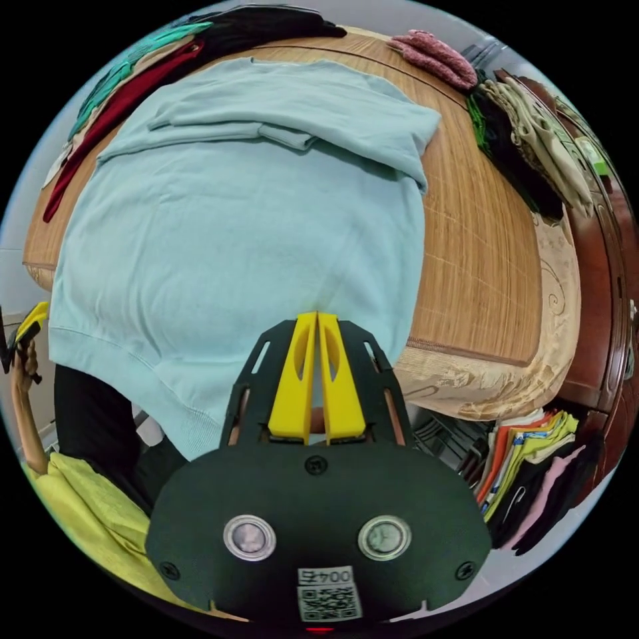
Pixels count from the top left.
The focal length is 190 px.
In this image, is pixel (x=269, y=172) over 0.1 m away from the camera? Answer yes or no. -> Yes
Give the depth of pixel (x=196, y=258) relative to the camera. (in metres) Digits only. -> 0.211
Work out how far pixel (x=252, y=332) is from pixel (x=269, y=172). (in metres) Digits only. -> 0.239
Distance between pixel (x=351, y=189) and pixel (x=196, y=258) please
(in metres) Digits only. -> 0.238
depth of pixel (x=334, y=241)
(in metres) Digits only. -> 0.229
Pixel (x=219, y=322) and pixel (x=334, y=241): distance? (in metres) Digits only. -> 0.184
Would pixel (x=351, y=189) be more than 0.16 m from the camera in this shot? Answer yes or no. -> Yes
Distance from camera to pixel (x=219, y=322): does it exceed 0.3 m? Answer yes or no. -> No
